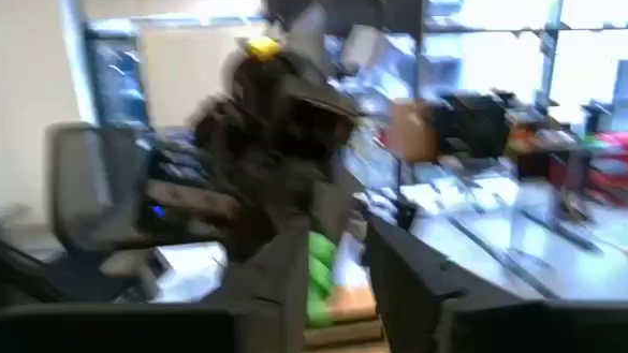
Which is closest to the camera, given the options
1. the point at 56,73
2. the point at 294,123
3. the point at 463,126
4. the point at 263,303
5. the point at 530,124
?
the point at 263,303

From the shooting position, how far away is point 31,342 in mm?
35

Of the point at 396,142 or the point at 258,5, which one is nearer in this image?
the point at 396,142

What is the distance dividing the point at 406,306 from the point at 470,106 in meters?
2.254

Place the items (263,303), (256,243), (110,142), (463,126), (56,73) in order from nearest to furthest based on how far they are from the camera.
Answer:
(263,303) → (256,243) → (110,142) → (463,126) → (56,73)

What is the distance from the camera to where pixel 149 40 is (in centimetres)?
278.0

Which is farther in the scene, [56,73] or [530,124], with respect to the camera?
[56,73]

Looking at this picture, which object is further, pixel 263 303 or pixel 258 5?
pixel 258 5

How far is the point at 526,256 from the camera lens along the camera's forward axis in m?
2.530

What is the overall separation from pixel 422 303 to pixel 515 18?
4.485 meters

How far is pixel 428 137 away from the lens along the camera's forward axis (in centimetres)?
221.6

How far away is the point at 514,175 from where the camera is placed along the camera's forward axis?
3.266 metres

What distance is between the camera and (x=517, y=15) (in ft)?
11.922

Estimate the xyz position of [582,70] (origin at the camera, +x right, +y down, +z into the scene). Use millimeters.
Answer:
(3009, -1193, 3875)

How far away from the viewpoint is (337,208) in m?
0.221

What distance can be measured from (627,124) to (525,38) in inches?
67.10

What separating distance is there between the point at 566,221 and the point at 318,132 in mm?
3574

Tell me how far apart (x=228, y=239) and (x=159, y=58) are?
306.4 cm

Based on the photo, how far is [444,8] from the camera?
11.499 ft

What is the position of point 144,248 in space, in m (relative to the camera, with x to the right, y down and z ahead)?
(-0.488, 0.207, 0.992)

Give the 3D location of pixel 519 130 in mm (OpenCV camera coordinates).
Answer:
(1466, -331, 2483)

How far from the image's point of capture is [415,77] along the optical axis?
3621 millimetres

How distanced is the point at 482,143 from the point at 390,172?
4.354 ft
